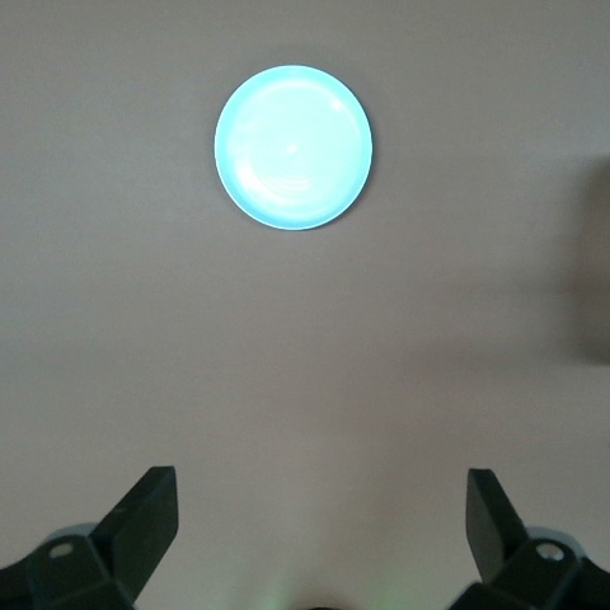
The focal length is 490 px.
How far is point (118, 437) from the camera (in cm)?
66.8
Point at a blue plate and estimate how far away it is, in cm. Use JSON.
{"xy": [292, 132], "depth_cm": 58.4}
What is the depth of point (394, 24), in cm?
56.2
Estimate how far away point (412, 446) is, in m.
0.65
